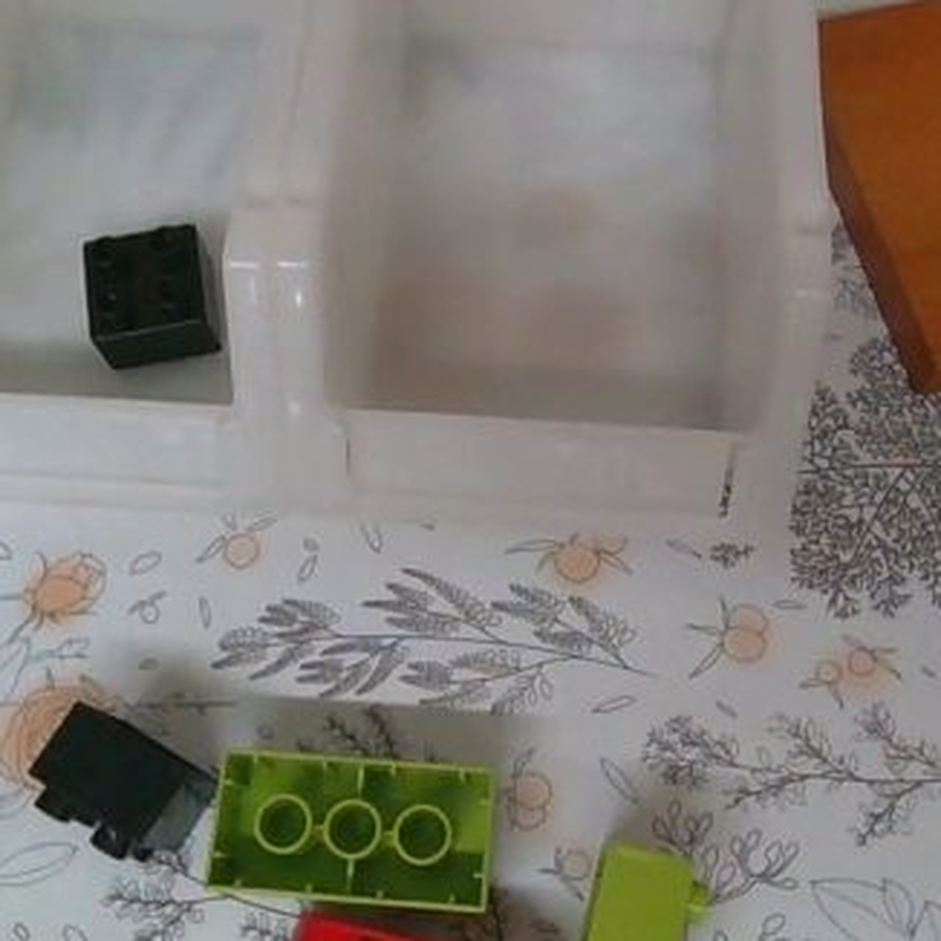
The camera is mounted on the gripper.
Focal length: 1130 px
Do we move right or left to line up with the small black cube at pixel [145, 281]?
Left
how far the green lego at pixel [307, 824] from gripper fingers
(in cm)
About 18.2 cm
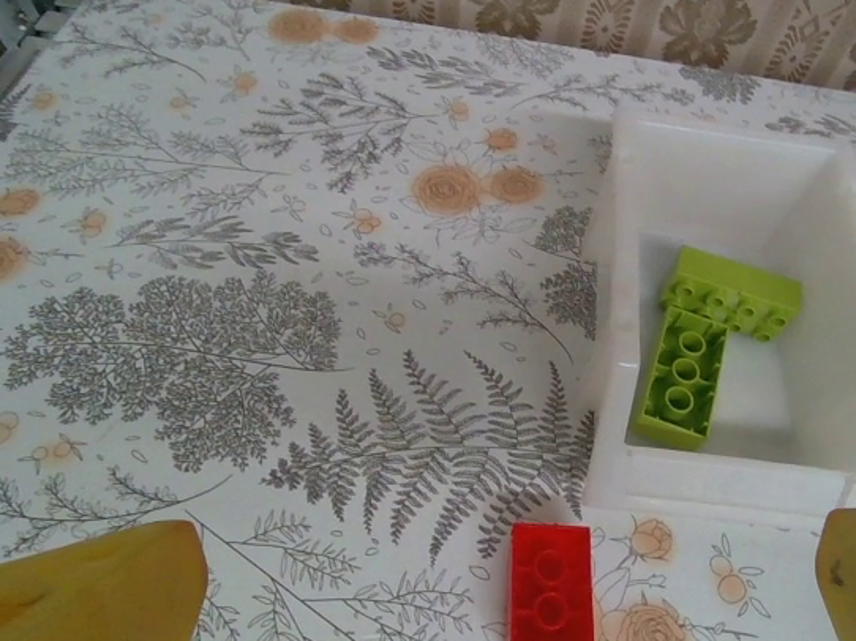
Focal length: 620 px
Do we move right or left to line up with the red two-stud brick at pixel [550, 611]?
Right
how far the lime green lego at pixel [754, 300] from gripper fingers
(in cm)
About 25.1 cm
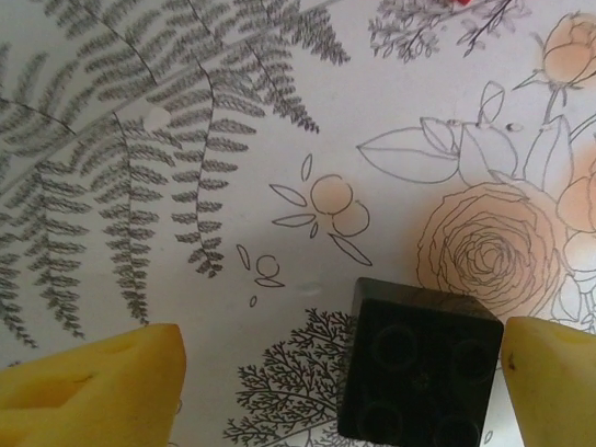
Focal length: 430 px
Do we move right or left to line up with the small black lego at pixel [422, 354]?
Right
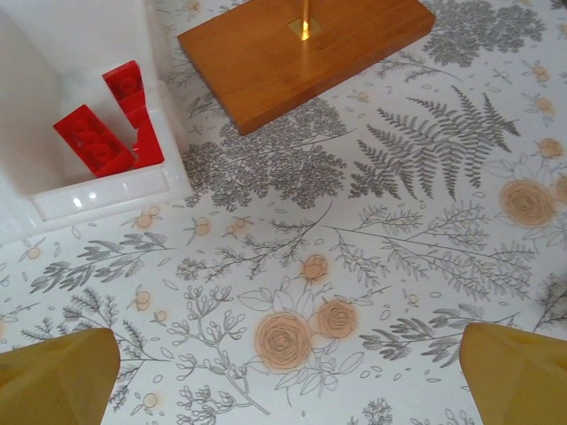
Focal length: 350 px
Do we move right or left to line up with the orange-brown board at pixel [259, 68]?
Left
